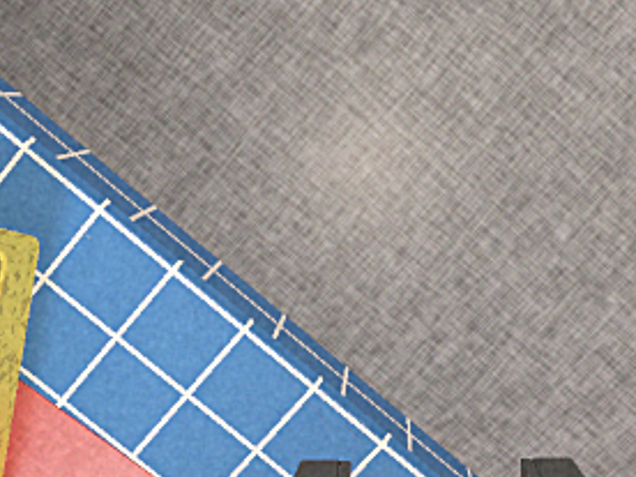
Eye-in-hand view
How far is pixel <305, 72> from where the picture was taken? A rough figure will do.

0.90 metres

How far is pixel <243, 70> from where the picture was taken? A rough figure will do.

0.90 metres

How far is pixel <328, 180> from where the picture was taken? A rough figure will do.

0.92 metres

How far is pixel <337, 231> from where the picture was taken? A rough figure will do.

0.93 metres

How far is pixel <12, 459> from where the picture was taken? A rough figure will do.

0.26 metres

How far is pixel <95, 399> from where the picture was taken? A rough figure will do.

0.25 metres

